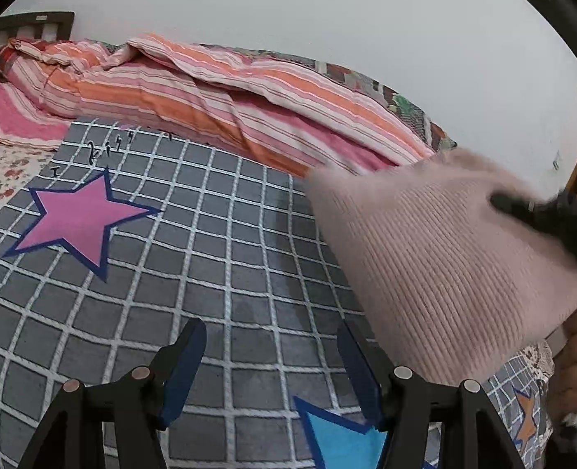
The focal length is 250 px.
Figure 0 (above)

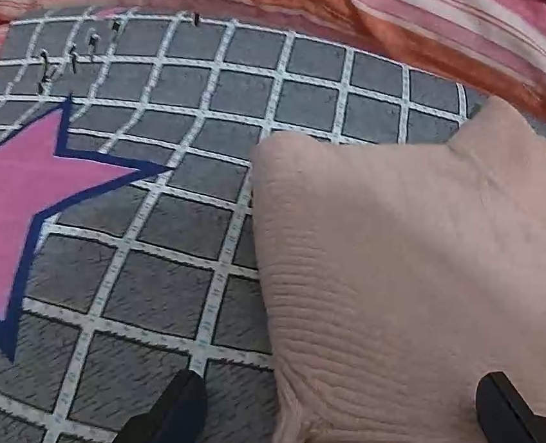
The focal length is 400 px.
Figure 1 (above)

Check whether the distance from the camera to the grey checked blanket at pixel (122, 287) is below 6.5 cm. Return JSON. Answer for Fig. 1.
{"answer": false}
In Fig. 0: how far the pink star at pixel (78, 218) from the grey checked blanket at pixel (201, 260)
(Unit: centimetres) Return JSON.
{"answer_cm": 15}
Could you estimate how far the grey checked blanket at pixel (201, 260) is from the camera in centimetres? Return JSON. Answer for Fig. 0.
{"answer_cm": 24}
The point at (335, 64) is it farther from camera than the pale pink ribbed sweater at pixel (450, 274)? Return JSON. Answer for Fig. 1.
{"answer": true}
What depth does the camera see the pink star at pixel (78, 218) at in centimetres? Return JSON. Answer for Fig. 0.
{"answer_cm": 20}
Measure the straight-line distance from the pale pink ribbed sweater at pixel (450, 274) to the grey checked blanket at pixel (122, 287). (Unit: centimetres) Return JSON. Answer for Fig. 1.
{"answer_cm": 13}
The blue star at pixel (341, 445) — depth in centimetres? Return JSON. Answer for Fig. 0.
{"answer_cm": 14}
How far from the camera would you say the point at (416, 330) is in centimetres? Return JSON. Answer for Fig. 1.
{"answer_cm": 12}
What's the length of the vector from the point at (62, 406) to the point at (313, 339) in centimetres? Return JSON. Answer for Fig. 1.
{"answer_cm": 8}
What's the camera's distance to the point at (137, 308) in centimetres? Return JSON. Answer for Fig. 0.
{"answer_cm": 16}
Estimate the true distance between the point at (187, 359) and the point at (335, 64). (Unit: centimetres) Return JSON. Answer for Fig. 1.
{"answer_cm": 21}
